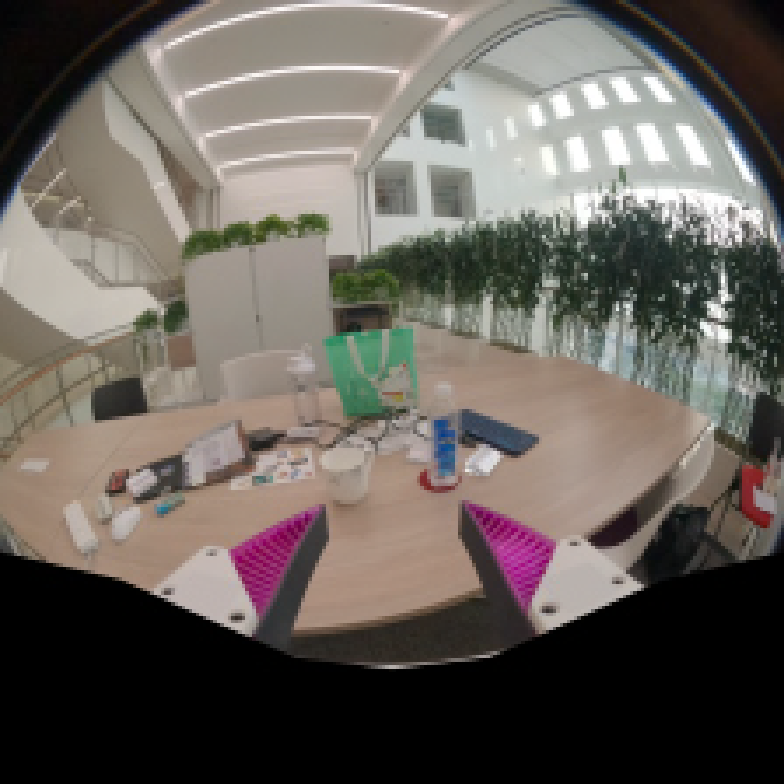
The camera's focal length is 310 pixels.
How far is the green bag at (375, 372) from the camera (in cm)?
96.1
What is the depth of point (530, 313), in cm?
299.8
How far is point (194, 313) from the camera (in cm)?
262.4
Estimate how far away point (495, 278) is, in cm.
324.0
